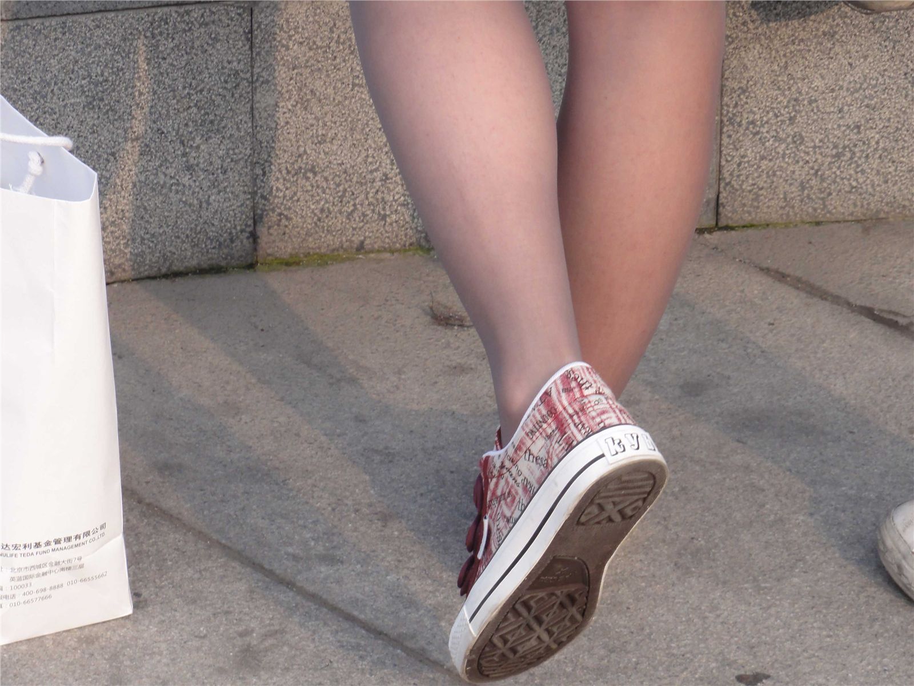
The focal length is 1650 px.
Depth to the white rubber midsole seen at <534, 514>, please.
128.8 cm
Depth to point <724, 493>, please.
172.5 cm
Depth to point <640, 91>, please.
147.2 cm
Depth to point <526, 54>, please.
136.6 cm
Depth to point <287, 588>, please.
157.4 cm
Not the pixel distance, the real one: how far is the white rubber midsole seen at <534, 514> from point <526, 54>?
38.0 cm
